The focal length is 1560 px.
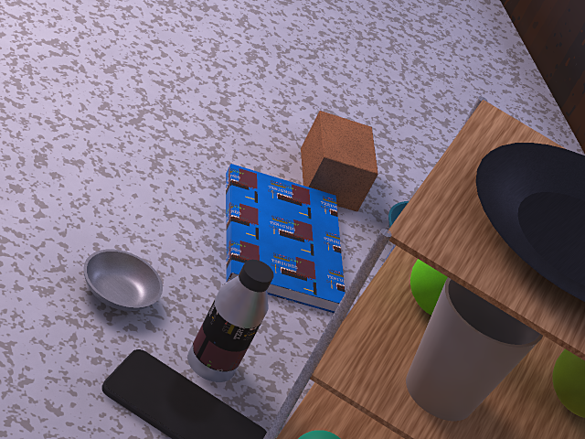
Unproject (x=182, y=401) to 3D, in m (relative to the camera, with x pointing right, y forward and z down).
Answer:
(-0.102, 1.444, 0.169)

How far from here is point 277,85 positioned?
1.95 metres

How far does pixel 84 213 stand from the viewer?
1.61 meters

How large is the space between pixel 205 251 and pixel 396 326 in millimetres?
314

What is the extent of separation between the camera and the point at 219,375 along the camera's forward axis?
1.49 meters

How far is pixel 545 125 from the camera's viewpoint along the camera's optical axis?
2144 mm

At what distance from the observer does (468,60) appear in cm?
220.0

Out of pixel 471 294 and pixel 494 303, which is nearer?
pixel 494 303

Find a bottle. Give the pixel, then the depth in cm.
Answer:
[231,323], 144.9 cm

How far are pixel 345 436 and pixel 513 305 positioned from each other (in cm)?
35.2

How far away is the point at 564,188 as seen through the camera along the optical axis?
4.448 ft

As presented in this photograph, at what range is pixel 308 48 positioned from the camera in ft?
6.73

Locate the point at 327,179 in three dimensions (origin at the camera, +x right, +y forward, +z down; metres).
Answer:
(0.040, 1.775, -0.045)

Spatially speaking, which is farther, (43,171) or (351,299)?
(43,171)

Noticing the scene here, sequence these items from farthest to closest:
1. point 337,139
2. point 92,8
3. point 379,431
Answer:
1. point 92,8
2. point 337,139
3. point 379,431

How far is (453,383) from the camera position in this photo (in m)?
1.29

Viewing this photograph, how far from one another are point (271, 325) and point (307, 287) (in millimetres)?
69

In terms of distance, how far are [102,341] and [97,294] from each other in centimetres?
4.8

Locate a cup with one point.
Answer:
(465, 354)
